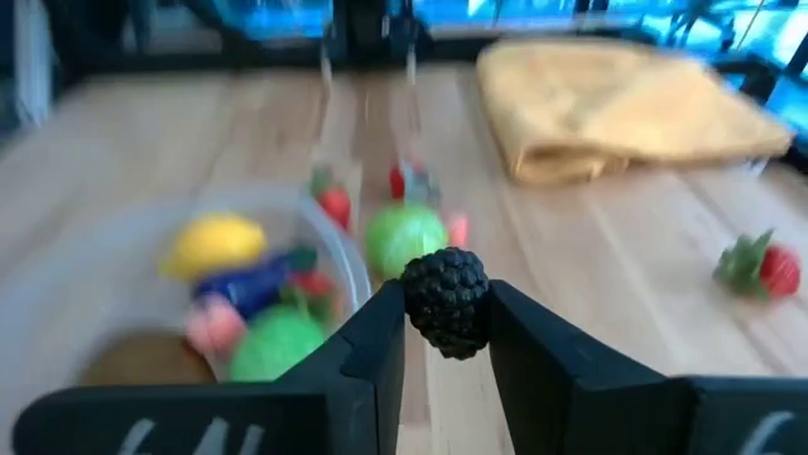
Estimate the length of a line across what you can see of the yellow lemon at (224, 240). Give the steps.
Actual span: about 5.8 cm
Edges: (165, 258), (262, 230)
Apparent span = sqrt((262 - 165)^2 + (258 - 230)^2) = 101 px
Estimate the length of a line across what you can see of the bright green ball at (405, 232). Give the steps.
Actual span: about 5.0 cm
Edges: (367, 257), (436, 213)
Apparent span = sqrt((436 - 367)^2 + (257 - 213)^2) = 82 px
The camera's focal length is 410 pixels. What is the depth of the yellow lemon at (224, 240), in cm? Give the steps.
Distance from the camera = focal length * actual span / apparent span = 410 * 5.8 / 101 = 23.5 cm
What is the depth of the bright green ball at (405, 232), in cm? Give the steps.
Distance from the camera = focal length * actual span / apparent span = 410 * 5.0 / 82 = 25.0 cm
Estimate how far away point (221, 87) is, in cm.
48.8
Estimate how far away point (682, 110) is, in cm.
36.3
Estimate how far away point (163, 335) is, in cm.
18.1
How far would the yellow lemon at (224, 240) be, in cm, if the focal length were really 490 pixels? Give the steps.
Distance from the camera = focal length * actual span / apparent span = 490 * 5.8 / 101 = 28.1 cm
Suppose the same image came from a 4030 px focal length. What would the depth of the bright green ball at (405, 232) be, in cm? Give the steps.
Distance from the camera = focal length * actual span / apparent span = 4030 * 5.0 / 82 = 245.7 cm
